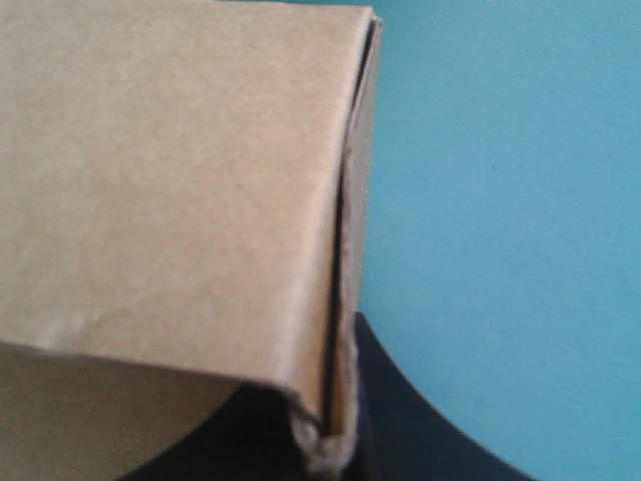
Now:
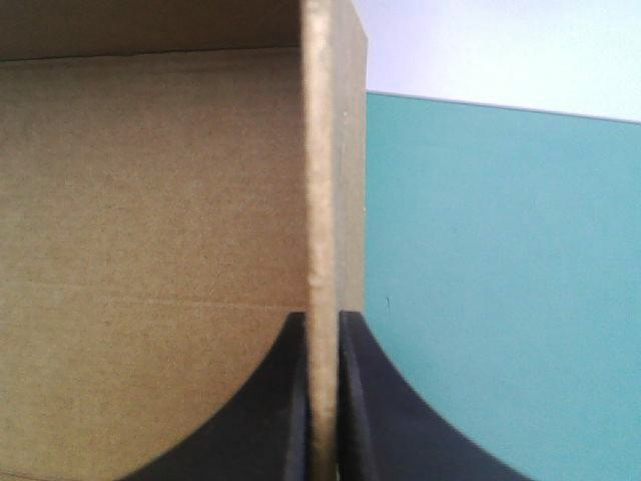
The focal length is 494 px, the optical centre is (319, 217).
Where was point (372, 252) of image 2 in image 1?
[474, 101]
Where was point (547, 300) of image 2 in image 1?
out of view
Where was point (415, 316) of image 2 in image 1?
[521, 192]
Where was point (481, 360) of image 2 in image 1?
[601, 259]
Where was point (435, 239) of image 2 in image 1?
[562, 98]
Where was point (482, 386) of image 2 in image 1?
[597, 291]
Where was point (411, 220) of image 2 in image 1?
[533, 68]
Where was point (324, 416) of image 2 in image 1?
moved
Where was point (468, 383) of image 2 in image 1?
[580, 284]
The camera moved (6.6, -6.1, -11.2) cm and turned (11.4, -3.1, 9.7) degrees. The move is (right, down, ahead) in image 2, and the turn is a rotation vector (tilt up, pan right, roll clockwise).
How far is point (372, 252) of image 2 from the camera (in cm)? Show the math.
Same point in image 1: (474, 101)
Lens distortion: small
Corrected for the turn = (474, 101) rotated by (-11.4, 3.1, -9.7) degrees = (485, 174)
Parallax in x = 485 - 372 = 113 px
Pixels from centre = 485 - 319 = 166 px
Depth = (focal length * move right - pixels from centre * move ahead) / parallax = (494 * 6.6 - 166 * (-11.2)) / 113 = (3260.4 - (-1859.2)) / 113 = 5119.6 / 113 = 45.3 cm
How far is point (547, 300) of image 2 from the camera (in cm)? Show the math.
Same point in image 1: out of view, so can't triangulate
Depth by eye ≈ 41.1 cm
